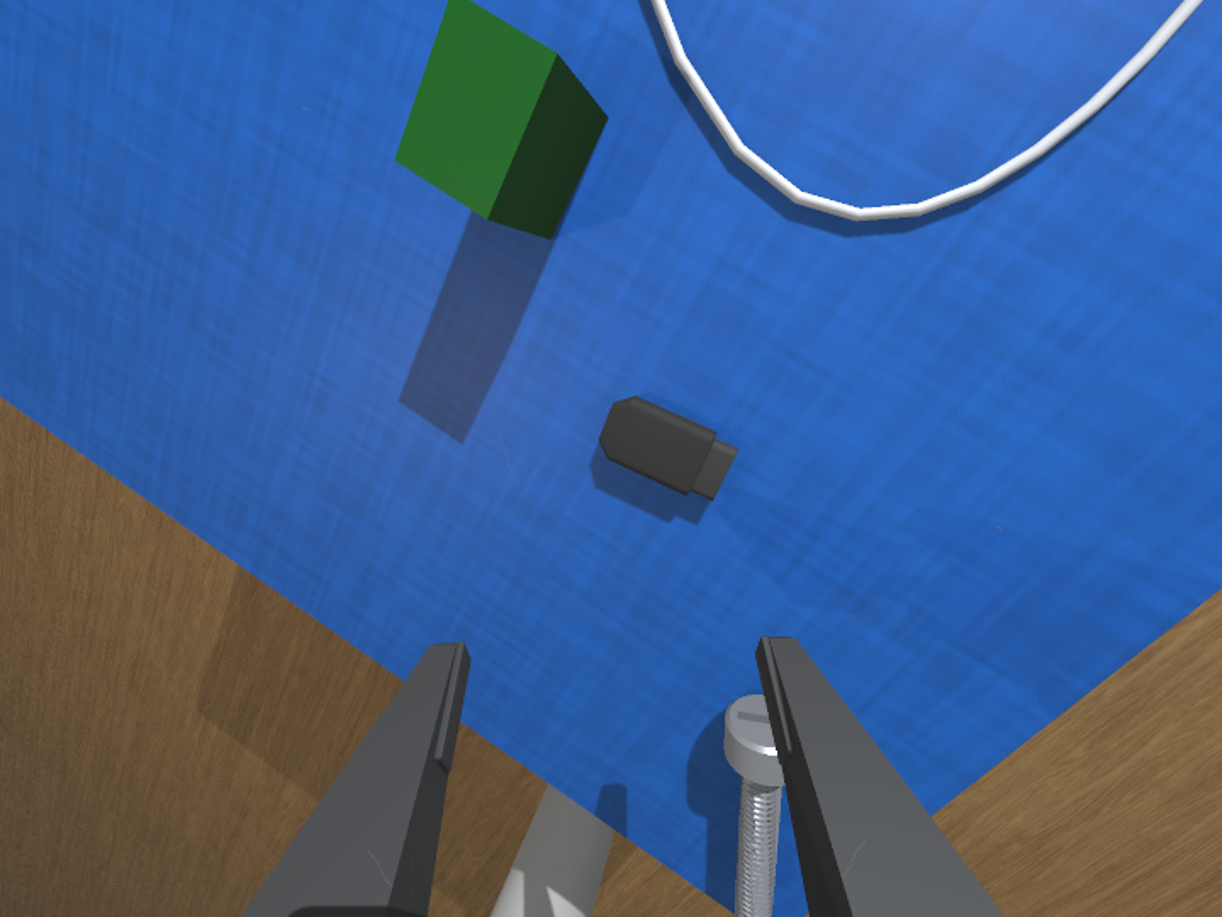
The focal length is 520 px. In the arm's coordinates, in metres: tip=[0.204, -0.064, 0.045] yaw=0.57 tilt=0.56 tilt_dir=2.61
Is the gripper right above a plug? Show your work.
Plug: at (666, 447)
Spot straight below the gripper: (668, 516)
Error right in the image ≈ 0.000 m
Error up in the image ≈ 0.031 m
Image right, in the arm's axes = (cos(yaw), sin(yaw)) = (cos(0.57), sin(0.57)) = (0.842, 0.540)
Image up, in the arm's axes = (-sin(yaw), cos(yaw)) = (-0.540, 0.842)
Move = error right × image right + error up × image up = 0.000 × (0.842, 0.540) + 0.031 × (-0.540, 0.842) = (-0.017, 0.026) m
Goal = tip + move = (0.204, -0.064) + (-0.017, 0.026) = (0.187, -0.038) m
Distance to move = √((-0.017)² + 0.026²) = 0.031 m
Lined up (within 0.02 m)? 0.031 ≥ 0.02, so no
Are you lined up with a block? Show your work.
Block: at (499, 123)
Spot straight below the gripper: (668, 516)
Error right in the image ≈ -0.039 m
Error up in the image ≈ 0.127 m
Image right, in the arm's axes = (cos(yaw), sin(yaw)) = (cos(0.57), sin(0.57)) = (0.842, 0.540)
Image up, in the arm's axes = (-sin(yaw), cos(yaw)) = (-0.540, 0.842)
Move = error right × image right + error up × image up = -0.039 × (0.842, 0.540) + 0.127 × (-0.540, 0.842) = (-0.101, 0.086) m
Goal = tip + move = (0.204, -0.064) + (-0.101, 0.086) = (0.103, 0.022) m
Distance to move = √((-0.101)² + 0.086²) = 0.133 m
Lined up (within 0.02 m)? 0.133 ≥ 0.02, so no
